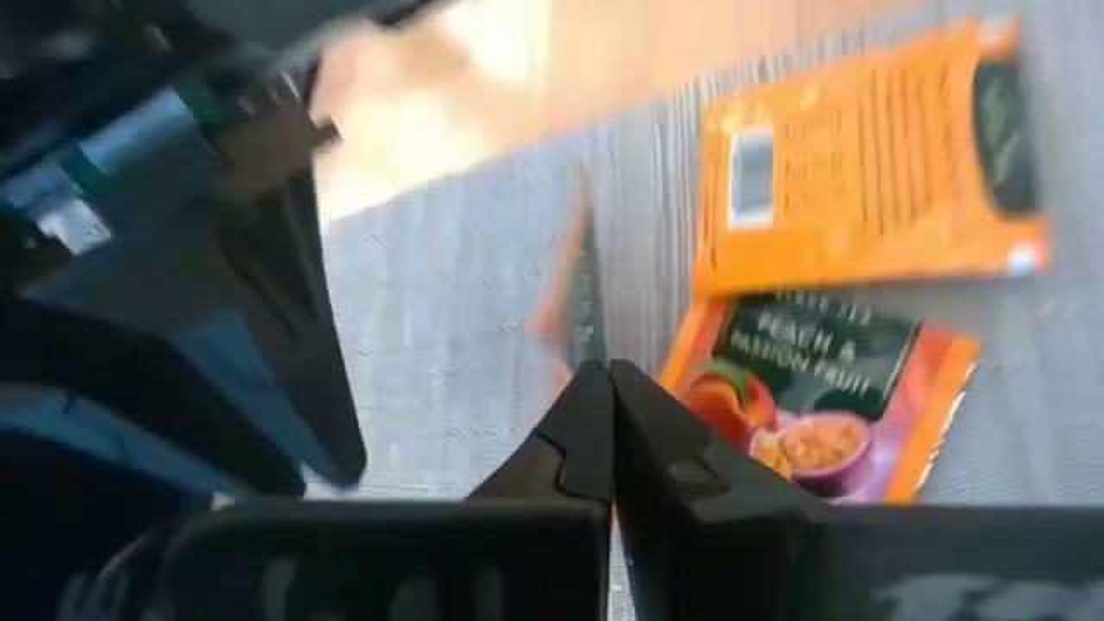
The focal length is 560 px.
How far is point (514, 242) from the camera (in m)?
0.206
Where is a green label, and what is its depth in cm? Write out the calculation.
Location: (821, 351)
Opposite edges: (725, 328), (895, 379)
Apparent size = √((895 - 725)² + (379 - 328)²) = 177 px
Physical size ≈ 4.0 cm
Distance from the camera = focal length · physical size / apparent size = 560 · 4.0 / 177 = 12.7 cm
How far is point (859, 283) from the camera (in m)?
0.130
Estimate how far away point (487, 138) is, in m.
0.233
